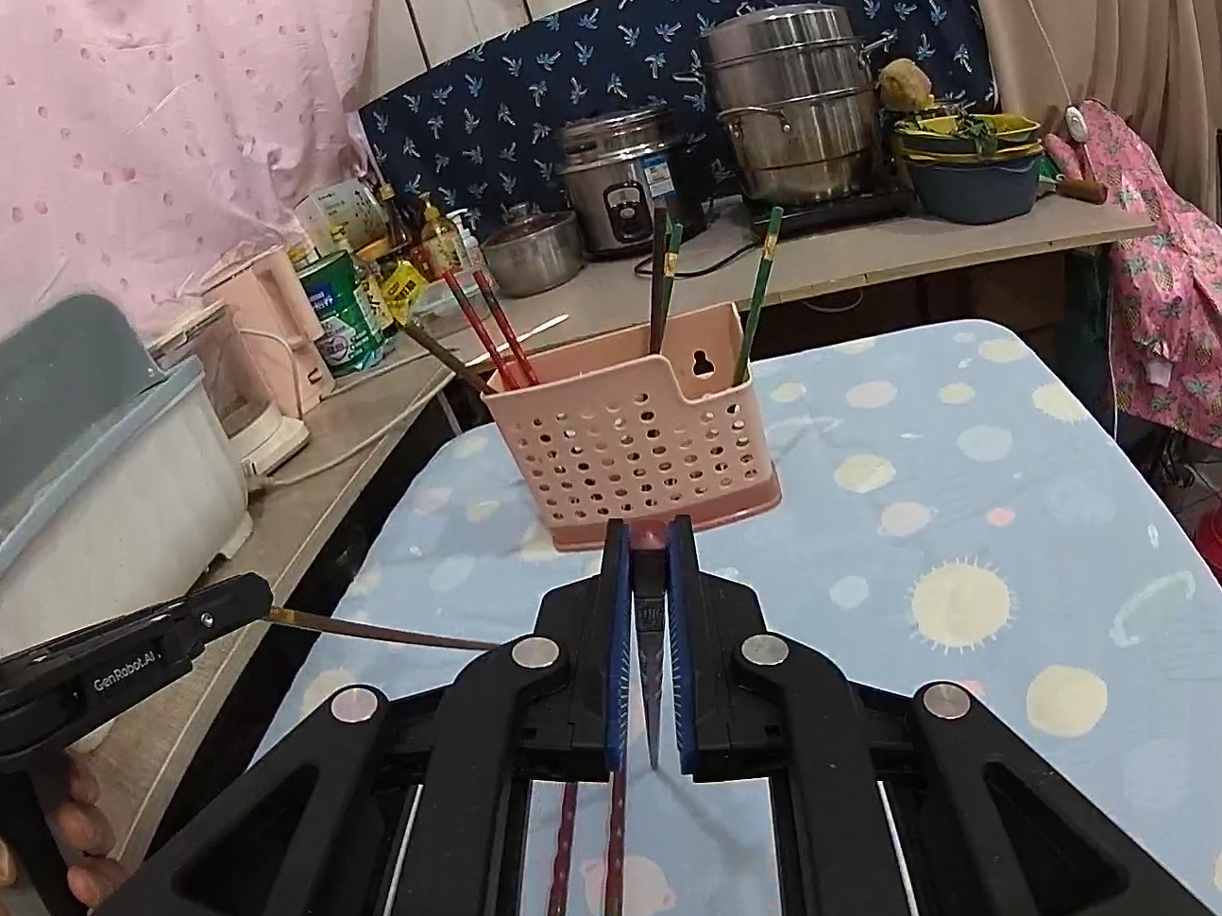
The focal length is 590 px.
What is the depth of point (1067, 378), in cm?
88.7
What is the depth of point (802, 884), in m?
0.040
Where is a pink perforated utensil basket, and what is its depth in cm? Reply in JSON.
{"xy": [628, 434], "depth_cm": 40.3}
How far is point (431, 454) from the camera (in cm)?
76.7
